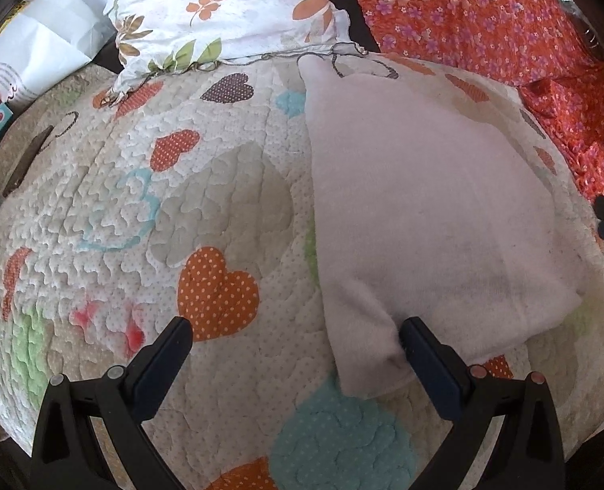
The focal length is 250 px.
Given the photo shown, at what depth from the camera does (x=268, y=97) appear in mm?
249

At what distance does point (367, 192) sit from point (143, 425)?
0.189 metres

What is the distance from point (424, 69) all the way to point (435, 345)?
447 mm

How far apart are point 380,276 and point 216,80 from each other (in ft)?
1.093

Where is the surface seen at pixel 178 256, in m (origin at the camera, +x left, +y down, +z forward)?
(0.085, 0.008, 0.154)

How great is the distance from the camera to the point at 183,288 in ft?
0.467

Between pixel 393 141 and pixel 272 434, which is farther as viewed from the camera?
pixel 393 141

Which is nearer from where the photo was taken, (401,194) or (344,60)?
(401,194)

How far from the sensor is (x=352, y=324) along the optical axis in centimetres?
10.6

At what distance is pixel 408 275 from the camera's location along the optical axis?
0.107 meters

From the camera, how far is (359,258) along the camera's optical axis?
0.113 m

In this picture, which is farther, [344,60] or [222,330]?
[344,60]

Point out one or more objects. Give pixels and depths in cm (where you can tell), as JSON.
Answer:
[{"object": "heart-patterned quilt", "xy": [227, 203], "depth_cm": 17.6}, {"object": "floral pillow", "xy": [227, 15]}, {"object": "pale pink garment", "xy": [428, 226], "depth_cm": 11.1}]

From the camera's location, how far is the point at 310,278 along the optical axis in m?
0.147

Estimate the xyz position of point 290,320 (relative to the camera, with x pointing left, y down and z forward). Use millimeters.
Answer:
(6, 42, 134)

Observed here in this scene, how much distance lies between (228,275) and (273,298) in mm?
32

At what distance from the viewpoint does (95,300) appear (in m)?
0.133

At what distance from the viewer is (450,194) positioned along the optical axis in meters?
0.118
